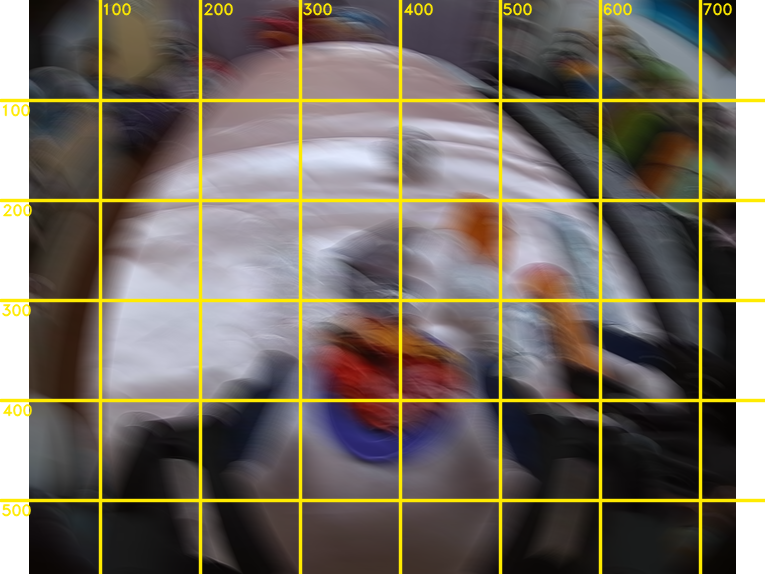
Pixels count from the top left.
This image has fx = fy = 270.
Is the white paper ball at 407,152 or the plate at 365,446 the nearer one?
the plate
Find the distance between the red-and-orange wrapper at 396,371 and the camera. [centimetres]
12.0 cm
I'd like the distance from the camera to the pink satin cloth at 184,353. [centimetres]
14.2 cm
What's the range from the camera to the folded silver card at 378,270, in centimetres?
15.4 cm
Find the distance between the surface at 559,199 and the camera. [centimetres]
26.5 cm
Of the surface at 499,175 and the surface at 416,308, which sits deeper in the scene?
the surface at 499,175
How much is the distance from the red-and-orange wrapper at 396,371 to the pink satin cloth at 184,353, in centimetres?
14.0 cm
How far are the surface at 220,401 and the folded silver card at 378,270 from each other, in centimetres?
12.6 cm
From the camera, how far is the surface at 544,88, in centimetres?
113.3 cm
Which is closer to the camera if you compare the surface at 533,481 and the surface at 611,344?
the surface at 533,481
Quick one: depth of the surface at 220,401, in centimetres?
13.1 cm
